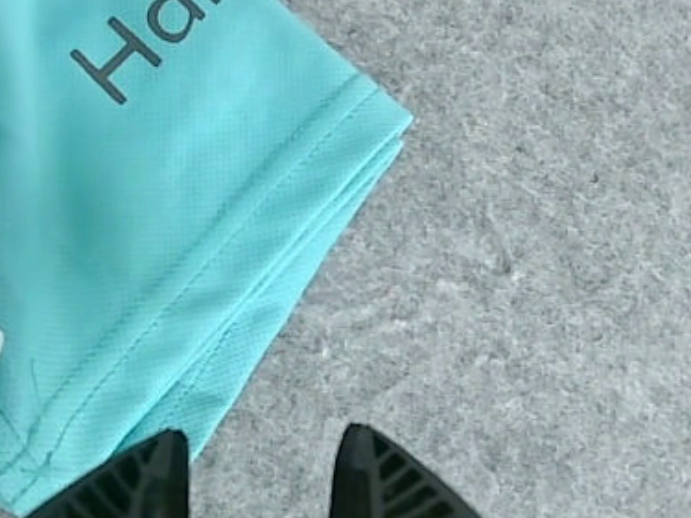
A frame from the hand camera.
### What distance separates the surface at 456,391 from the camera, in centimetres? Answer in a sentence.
The surface at 456,391 has a depth from the camera of 23.6 cm.

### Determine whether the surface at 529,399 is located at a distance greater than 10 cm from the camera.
Yes

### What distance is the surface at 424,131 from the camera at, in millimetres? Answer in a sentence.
The depth of the surface at 424,131 is 252 mm.

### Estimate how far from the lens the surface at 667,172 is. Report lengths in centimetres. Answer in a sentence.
Along the camera's viewing axis, the surface at 667,172 is 28.4 cm out.

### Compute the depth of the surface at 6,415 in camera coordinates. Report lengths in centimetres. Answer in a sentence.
From the lens, the surface at 6,415 is about 16.9 cm away.

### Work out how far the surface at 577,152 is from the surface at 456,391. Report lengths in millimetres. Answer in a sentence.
From the surface at 577,152 to the surface at 456,391 it is 89 mm.

